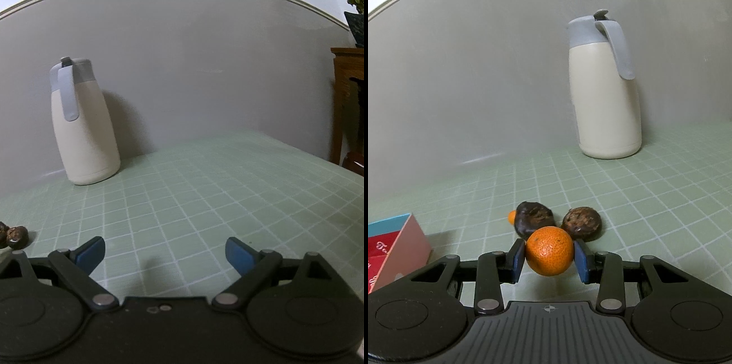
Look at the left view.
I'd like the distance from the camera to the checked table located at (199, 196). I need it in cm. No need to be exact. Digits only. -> 31
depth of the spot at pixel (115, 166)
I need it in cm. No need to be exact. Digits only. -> 43
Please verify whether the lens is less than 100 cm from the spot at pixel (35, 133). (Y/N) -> Y.
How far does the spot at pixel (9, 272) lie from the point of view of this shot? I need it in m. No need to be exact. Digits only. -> 0.06
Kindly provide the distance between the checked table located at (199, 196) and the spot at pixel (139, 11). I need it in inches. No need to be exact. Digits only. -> 19
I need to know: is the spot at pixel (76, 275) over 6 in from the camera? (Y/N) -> N.
